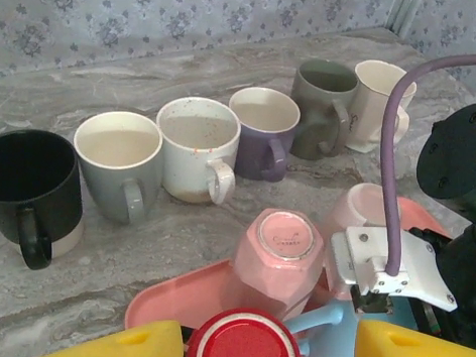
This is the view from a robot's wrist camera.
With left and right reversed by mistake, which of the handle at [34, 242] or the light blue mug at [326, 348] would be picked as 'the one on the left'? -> the light blue mug
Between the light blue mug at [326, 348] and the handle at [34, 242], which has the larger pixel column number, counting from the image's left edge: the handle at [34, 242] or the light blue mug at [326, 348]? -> the light blue mug
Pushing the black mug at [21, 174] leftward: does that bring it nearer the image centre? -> no
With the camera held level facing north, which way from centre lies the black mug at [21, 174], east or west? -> west
